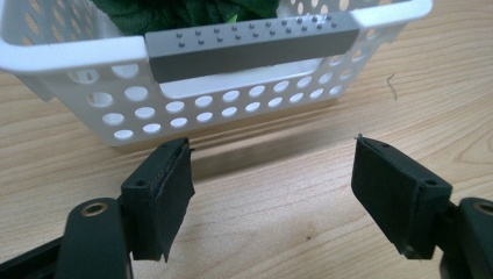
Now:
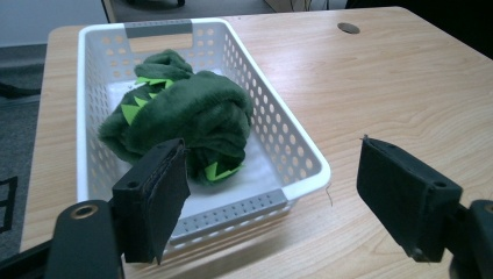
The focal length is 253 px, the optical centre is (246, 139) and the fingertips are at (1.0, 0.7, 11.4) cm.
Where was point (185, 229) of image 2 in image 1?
[179, 44]
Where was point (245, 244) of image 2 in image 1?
[274, 136]
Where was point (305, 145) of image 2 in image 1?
out of view
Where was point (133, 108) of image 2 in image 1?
out of view
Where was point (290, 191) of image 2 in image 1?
[366, 16]
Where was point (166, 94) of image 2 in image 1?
out of view
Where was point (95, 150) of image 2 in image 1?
out of view
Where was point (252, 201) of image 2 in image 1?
[302, 21]
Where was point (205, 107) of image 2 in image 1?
out of view
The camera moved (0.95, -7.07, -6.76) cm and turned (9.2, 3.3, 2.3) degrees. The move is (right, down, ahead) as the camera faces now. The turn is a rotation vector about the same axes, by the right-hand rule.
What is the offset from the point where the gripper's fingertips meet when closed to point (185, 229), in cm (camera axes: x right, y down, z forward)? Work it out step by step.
In image 1: (179, 44)
Lens distortion: small
Without the rotation = (179, 44) rotated by (-9.2, -3.3, -2.3) degrees = (164, 90)
Parallax in y = 90 - 229 = -139 px
Pixels from centre = 90 - 139 = -49 px
Depth = (focal length * move down - pixels from centre * move ahead) / parallax = (253 * (-7.07) - (-49) * (-6.76)) / (-139) = (-1788.71 - 331.24) / (-139) = -2119.95 / (-139) = 15.3 cm
Right of the camera = (x - centre x) * depth / focal length = (185 - 246) * 15.3 / 253 = -3.7 cm
Down from the camera = (y - centre y) * depth / focal length = (229 - 139) * 15.3 / 253 = 5.4 cm
From the fingertips = (right, down, depth) - fingertips = (-3.7, 5.4, 15.3) - (1.0, 0.7, 11.4) = (-4.7, 4.7, 3.9) cm
Is that point where the fingertips would close? no
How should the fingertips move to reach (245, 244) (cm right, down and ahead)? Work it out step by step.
In image 1: (274, 136)
Lens distortion: small
Without the rotation = (274, 136) rotated by (-9.2, -3.3, -2.3) degrees = (260, 176)
Parallax in y = 176 - 244 = -68 px
Pixels from centre = 176 - 139 = 37 px
Depth = (focal length * move down - pixels from centre * move ahead) / parallax = (253 * (-7.07) - 37 * (-6.76)) / (-68) = (-1788.71 - (-250.12)) / (-68) = -1538.59 / (-68) = 22.6 cm
Right of the camera = (x - centre x) * depth / focal length = (245 - 246) * 22.6 / 253 = -0.1 cm
Down from the camera = (y - centre y) * depth / focal length = (244 - 139) * 22.6 / 253 = 9.4 cm
From the fingertips = (right, down, depth) - fingertips = (-0.1, 9.4, 22.6) - (1.0, 0.7, 11.4) = (-1.1, 8.7, 11.2) cm
Is that point where the fingertips would close? no
